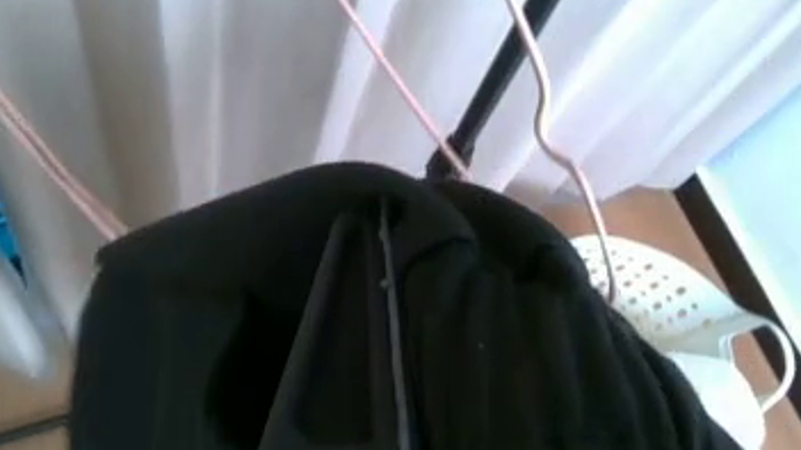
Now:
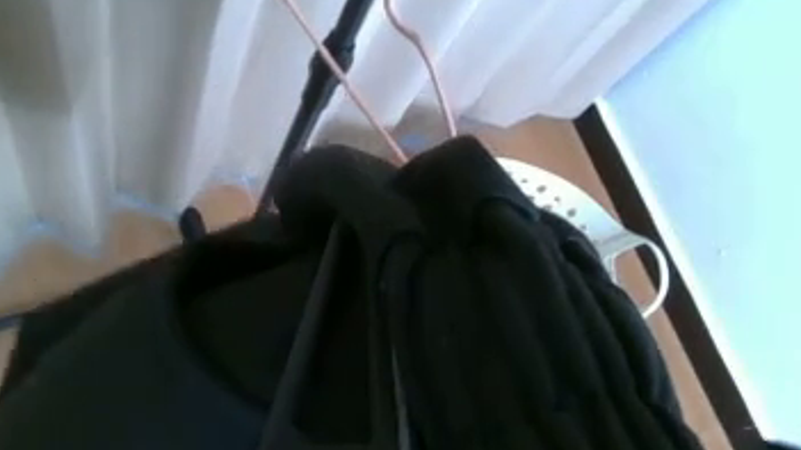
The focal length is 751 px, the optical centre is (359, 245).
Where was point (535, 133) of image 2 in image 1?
[634, 206]
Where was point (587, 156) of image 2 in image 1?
[691, 229]
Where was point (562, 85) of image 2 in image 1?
[664, 155]
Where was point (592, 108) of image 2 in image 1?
[693, 178]
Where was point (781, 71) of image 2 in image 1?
out of view
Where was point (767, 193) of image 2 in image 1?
out of view
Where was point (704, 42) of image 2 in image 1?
out of view
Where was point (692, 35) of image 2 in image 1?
out of view
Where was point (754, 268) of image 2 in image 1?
out of view
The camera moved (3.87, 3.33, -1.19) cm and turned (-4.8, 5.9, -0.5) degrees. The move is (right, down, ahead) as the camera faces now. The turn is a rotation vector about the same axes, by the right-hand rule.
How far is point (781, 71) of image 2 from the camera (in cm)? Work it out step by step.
In image 1: out of view, so can't triangulate
Estimated depth ≈ 133.5 cm
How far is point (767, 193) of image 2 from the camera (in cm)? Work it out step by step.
In image 1: out of view, so can't triangulate
Estimated depth ≈ 142.2 cm
